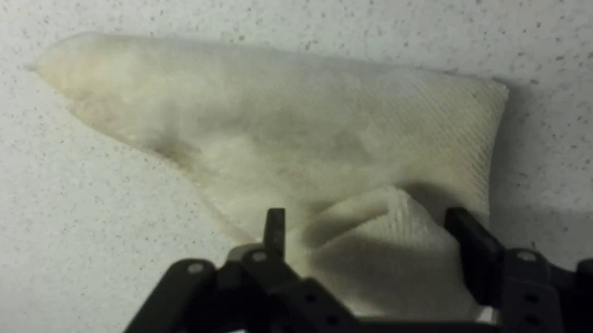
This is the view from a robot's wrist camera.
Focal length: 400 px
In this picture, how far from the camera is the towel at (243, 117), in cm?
18.3
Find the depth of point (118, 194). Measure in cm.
24.8
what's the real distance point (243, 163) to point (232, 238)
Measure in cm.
6.1
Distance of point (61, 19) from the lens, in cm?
20.3
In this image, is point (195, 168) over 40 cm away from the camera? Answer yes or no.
no
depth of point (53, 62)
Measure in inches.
8.1
